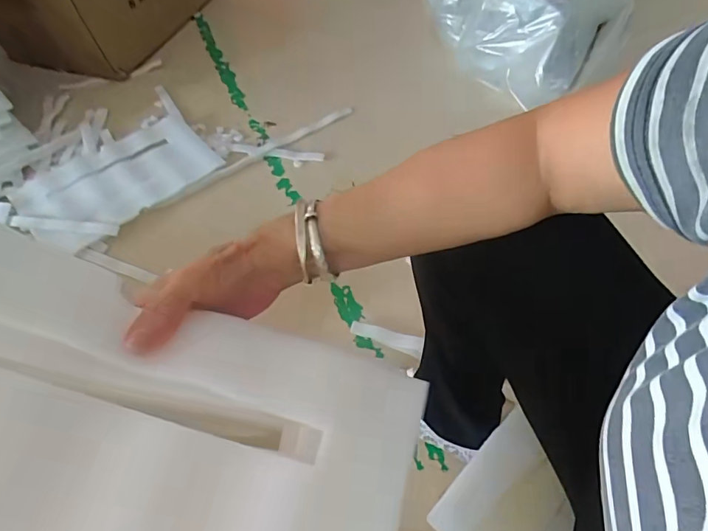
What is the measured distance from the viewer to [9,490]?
0.730ft

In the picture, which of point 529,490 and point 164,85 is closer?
point 529,490

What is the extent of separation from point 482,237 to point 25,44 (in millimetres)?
1289

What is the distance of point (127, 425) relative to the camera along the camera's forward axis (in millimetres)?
249

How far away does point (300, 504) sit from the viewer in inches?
9.64

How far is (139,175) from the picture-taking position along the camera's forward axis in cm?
92.8

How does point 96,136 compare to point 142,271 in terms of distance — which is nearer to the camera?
point 142,271

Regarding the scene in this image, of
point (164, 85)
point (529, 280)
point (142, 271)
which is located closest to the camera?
point (529, 280)

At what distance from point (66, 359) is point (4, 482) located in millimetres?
62

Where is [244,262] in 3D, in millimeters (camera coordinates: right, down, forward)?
(-70, -1, 298)

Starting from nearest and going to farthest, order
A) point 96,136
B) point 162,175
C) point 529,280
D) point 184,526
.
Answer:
point 184,526 < point 529,280 < point 162,175 < point 96,136

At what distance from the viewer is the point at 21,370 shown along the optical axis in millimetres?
232

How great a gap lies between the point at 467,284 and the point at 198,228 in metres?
0.584

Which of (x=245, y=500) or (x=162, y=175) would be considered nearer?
(x=245, y=500)

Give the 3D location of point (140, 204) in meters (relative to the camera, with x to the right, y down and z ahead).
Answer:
(-0.396, -0.112, 0.883)

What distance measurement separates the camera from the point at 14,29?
1.101 metres

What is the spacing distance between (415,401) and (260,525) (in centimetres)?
10.8

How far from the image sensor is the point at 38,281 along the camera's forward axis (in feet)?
0.822

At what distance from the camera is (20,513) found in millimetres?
218

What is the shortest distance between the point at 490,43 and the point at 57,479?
106.0 cm

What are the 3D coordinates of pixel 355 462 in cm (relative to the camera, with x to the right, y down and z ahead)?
(0.1, 11.1, 25.4)

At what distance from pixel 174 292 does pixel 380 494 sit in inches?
6.37

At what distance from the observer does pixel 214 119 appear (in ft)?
3.552
